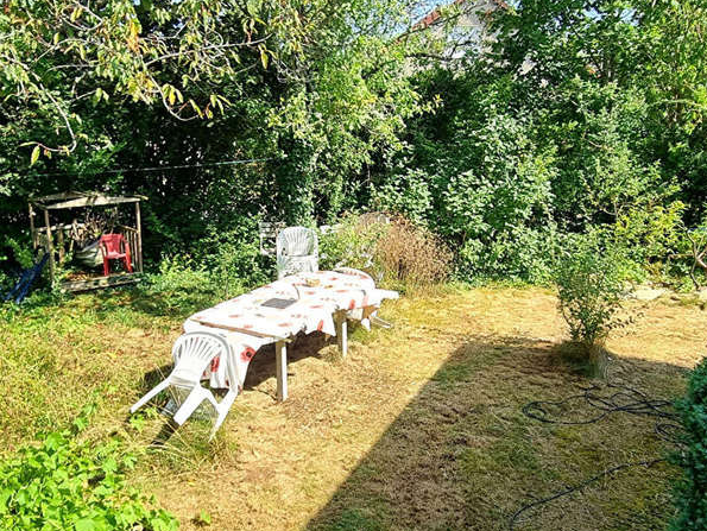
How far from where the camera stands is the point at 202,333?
451 cm

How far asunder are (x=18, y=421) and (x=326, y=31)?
548 cm

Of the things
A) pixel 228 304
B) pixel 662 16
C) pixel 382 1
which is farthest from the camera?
pixel 662 16

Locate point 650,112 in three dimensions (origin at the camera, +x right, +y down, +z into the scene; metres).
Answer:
(4.41, -2.26, 9.91)

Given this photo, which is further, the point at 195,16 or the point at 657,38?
the point at 657,38

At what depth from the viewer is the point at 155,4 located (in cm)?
752

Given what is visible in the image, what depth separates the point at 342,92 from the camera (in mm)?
7620

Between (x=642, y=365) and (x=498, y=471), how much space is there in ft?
8.67

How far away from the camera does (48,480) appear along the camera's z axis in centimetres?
280

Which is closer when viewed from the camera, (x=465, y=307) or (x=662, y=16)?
(x=465, y=307)

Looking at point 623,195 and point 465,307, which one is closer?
point 465,307

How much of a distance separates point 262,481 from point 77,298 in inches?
190

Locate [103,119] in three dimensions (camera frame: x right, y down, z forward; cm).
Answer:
(-346, -200, 826)

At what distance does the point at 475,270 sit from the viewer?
9.17m

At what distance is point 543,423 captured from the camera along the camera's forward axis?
482cm

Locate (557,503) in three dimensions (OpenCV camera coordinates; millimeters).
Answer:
(1231, 1460, 3775)

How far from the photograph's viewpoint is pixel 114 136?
834 cm

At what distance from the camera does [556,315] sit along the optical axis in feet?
24.8

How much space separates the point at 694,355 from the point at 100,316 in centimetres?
634

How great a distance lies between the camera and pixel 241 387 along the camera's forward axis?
499 cm

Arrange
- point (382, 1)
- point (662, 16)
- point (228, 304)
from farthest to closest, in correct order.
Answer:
point (662, 16) > point (382, 1) > point (228, 304)

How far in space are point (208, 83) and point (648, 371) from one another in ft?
20.0

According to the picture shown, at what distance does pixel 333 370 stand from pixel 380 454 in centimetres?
152
